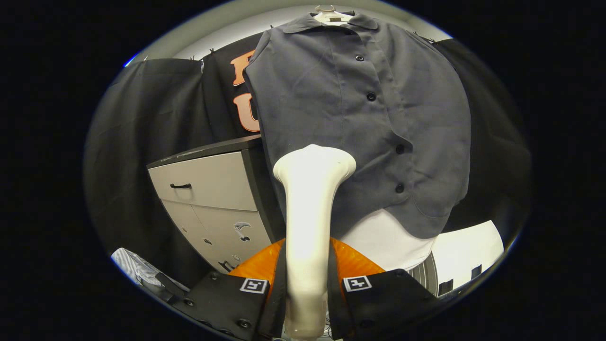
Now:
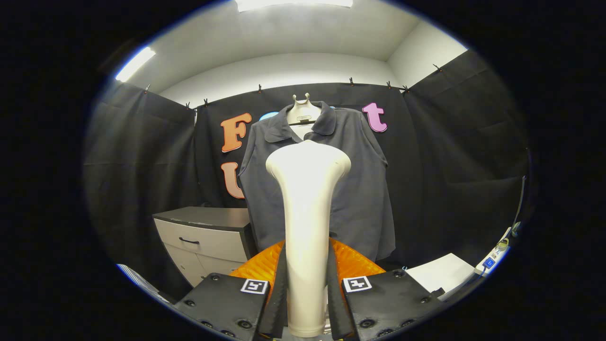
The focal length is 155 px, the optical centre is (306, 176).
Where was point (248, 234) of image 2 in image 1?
[255, 152]
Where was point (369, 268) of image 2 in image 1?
on the gripper
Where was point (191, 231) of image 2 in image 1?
[182, 169]
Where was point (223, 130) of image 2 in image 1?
[234, 66]
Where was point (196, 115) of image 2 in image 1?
[202, 64]
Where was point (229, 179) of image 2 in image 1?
[243, 112]
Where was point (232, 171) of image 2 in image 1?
[246, 102]
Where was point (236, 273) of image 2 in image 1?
on the gripper
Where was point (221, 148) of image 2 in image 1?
[232, 83]
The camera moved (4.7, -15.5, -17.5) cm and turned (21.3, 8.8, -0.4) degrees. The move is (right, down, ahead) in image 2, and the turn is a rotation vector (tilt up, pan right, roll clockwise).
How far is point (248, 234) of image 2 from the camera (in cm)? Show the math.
Match in image 1: (255, 152)
Lens distortion: too large to triangulate
Depth by eye ≈ 45.5 cm
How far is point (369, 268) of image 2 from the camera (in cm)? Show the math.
Match in image 1: it moves with the camera, so can't triangulate
Depth by eye ≈ 7.7 cm
